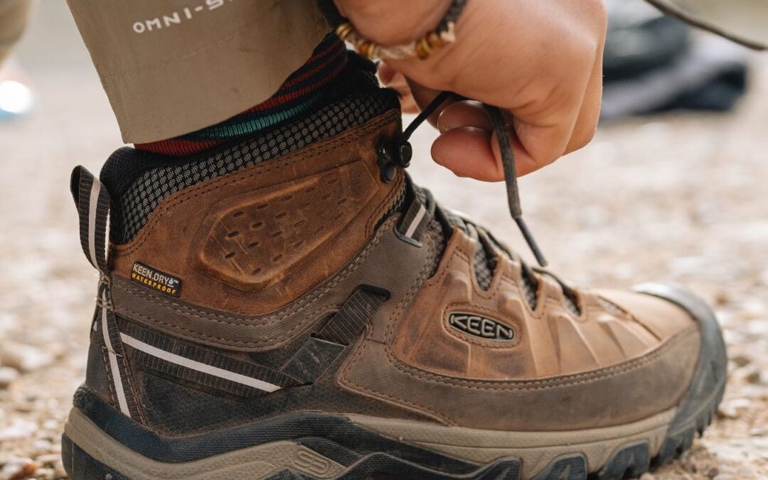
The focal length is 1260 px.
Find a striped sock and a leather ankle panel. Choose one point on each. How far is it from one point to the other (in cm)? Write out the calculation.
Striped sock: at (269, 109), depth ≈ 57.7 cm
Leather ankle panel: at (268, 223), depth ≈ 56.8 cm
Difference across the image ≈ 5.3 cm
Depth difference = 57.7 − 56.8 = 0.9 cm
Distance = √(difference across the image² + depth difference²) = √(5.3² + 0.9²) = 5.4 cm
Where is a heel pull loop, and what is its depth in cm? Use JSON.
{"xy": [92, 216], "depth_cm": 57.1}
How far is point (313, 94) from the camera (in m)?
0.590
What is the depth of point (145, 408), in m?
0.581
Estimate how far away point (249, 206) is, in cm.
56.4
